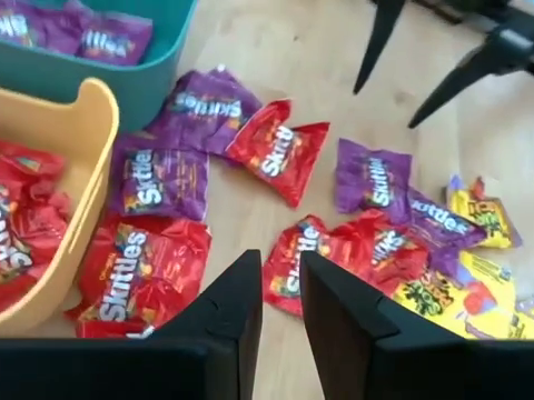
1. How far forward must the end effector still travel before its fingertips draw even with the red candy packet at pixel [276, 150]?
19.0 cm.
2. How far ahead, along the approach direction, is the purple candy packet at pixel [373, 172] from the gripper fingers?
20.2 cm.
3. How far ahead, along the approach direction, is the yellow packet at pixel [481, 209] from the gripper fingers?
19.1 cm.
4. Check whether the purple candy packet at pixel [373, 172] lies right of the TCP. Write 1 for yes and 0 for no.
1
